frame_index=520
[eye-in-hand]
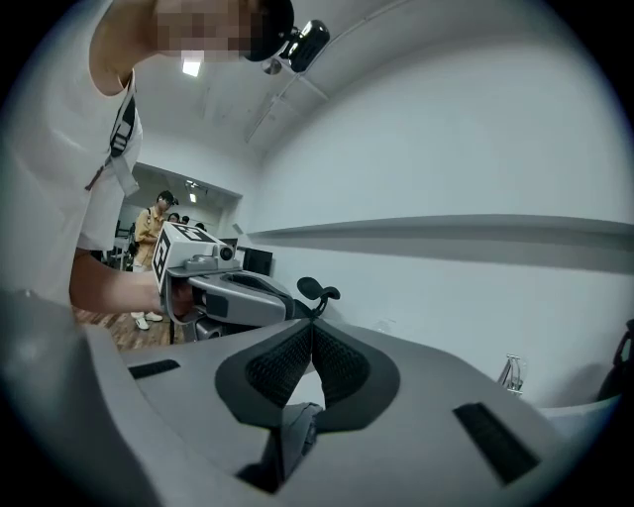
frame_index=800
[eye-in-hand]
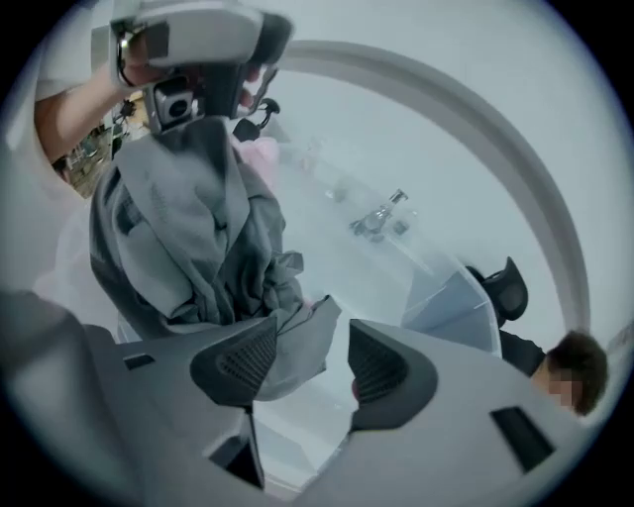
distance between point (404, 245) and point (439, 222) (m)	0.21
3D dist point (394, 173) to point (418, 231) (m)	0.32
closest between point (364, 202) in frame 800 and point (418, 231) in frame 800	point (418, 231) in frame 800
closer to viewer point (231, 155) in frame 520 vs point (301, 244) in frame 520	point (301, 244) in frame 520
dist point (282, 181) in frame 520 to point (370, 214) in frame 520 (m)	1.24
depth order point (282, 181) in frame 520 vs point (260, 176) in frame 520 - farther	point (260, 176) in frame 520
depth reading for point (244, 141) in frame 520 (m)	2.25
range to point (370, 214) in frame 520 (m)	0.73
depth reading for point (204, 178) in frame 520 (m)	1.94
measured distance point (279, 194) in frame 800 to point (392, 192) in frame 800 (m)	0.58
